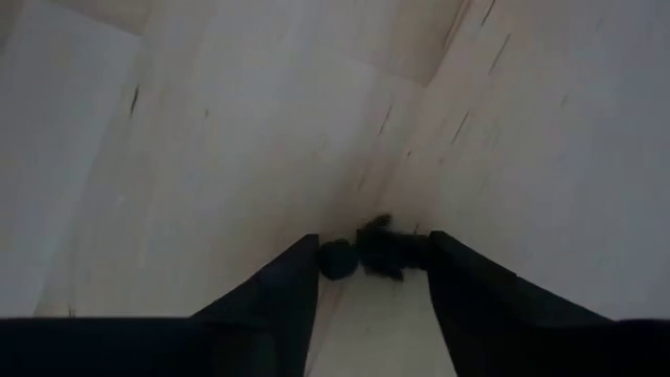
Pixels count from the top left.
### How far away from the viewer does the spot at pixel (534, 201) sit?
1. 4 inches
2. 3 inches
1

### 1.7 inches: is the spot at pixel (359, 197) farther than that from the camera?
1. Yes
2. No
1

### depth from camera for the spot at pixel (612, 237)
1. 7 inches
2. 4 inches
2

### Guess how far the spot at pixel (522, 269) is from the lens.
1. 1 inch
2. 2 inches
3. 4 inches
3

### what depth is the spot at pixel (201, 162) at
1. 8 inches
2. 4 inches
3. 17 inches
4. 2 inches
2

